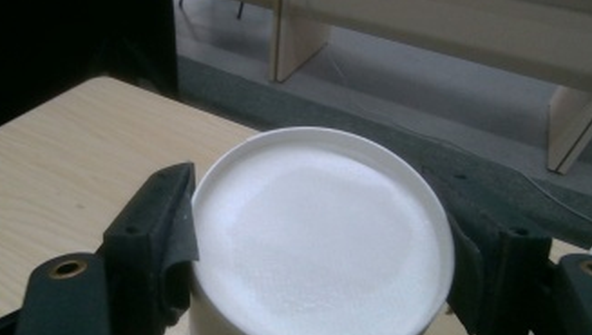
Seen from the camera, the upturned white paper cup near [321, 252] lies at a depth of 8 cm.
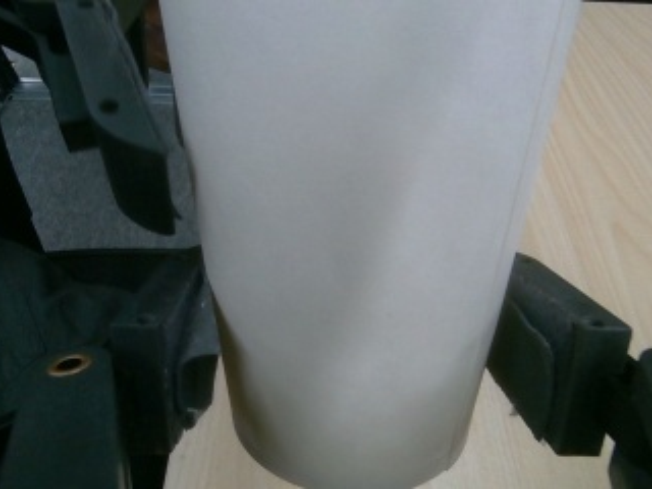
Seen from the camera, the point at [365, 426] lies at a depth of 8 cm.
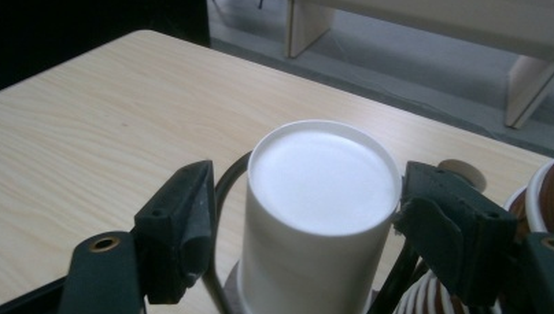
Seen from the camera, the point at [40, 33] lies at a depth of 81 cm.
